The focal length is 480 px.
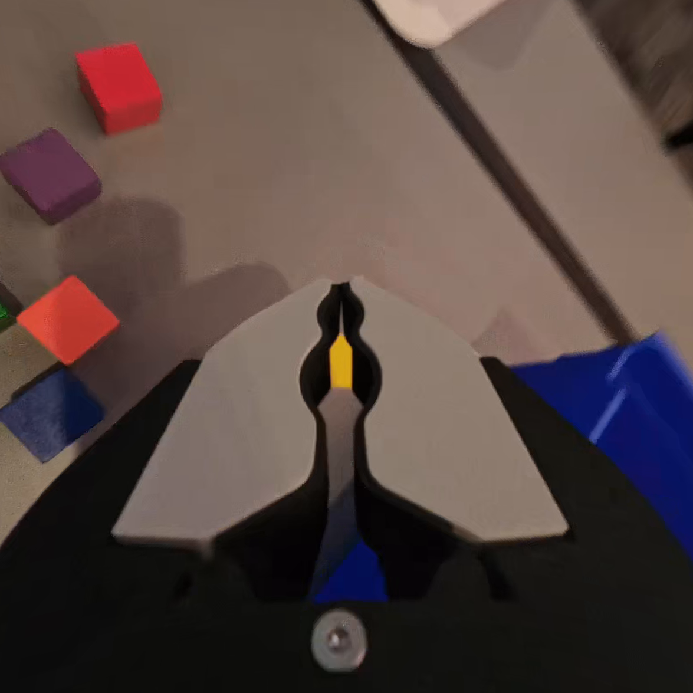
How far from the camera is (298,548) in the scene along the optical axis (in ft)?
0.261

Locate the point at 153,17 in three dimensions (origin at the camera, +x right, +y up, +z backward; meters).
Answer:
(-0.095, 0.162, -0.218)

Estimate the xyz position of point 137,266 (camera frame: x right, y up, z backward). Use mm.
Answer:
(-95, 38, -212)

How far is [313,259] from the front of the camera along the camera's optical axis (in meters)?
0.249

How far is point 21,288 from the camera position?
0.635 ft

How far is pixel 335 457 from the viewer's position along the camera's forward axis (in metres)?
0.251

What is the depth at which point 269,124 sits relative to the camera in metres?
0.242

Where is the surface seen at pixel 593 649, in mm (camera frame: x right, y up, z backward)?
(26, -31, -53)

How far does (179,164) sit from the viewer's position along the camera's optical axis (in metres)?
0.221

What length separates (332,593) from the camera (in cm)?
23.0

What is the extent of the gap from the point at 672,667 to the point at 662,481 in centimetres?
25.3

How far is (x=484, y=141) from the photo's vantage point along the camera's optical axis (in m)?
0.305

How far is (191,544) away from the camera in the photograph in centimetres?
6.6
